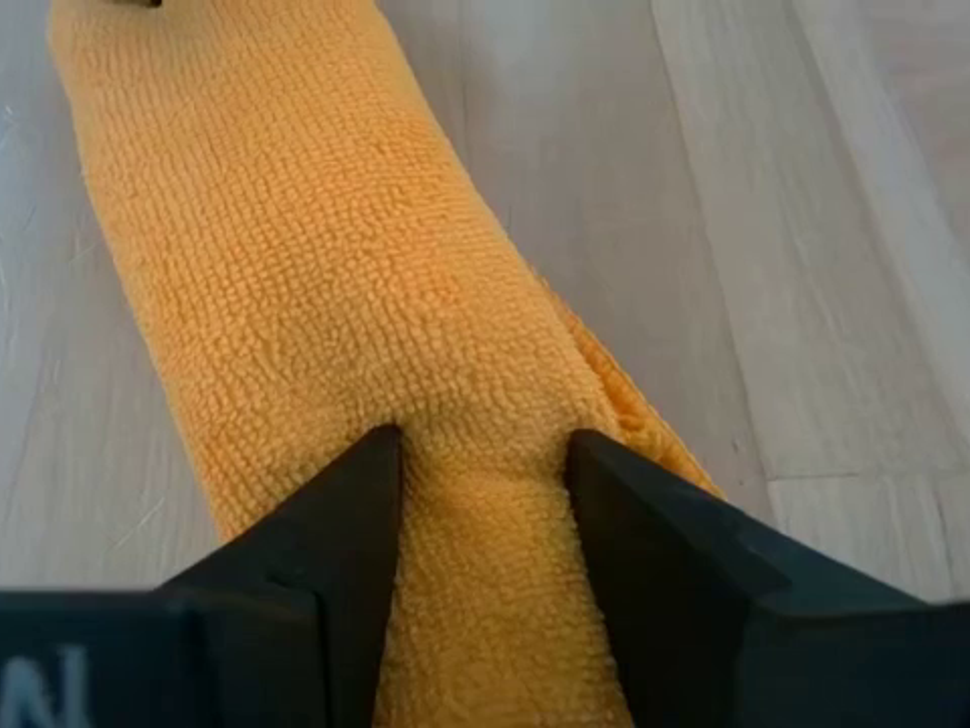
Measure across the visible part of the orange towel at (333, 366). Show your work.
Actual size ~ 7.0 cm
Edges: (194, 465), (508, 243)
Size in pixels = sqrt((508 - 194)**2 + (465 - 243)**2) = 385 px
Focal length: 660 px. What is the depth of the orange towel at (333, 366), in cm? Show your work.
Distance = focal length * actual size / size in pixels = 660 * 7.0 / 385 = 12.0 cm
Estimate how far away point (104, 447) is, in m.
0.134
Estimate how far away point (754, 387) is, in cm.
12.4
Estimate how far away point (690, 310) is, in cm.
13.3
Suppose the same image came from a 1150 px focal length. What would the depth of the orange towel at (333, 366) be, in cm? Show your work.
Distance = focal length * actual size / size in pixels = 1150 * 7.0 / 385 = 20.9 cm
